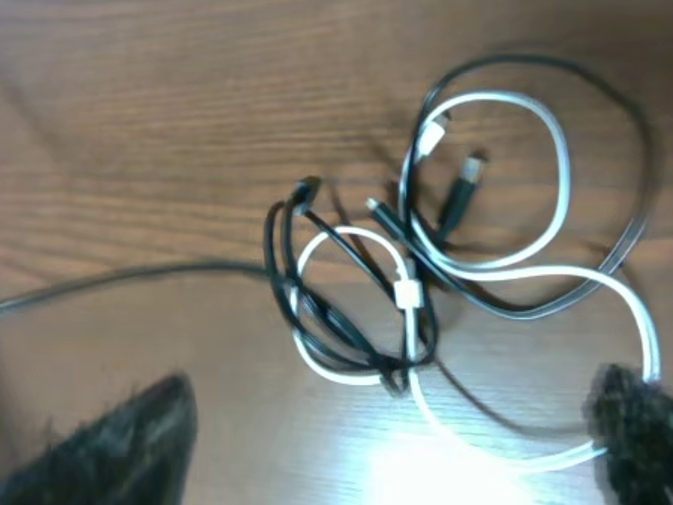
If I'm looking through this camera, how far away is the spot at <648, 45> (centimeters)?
22.8 cm.
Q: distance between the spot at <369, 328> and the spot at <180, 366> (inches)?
5.3 in.
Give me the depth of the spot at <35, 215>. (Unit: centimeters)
38.9 cm.
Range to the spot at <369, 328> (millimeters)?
283 mm.
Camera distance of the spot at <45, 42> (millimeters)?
390 mm.
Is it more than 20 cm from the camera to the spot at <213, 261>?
Yes.
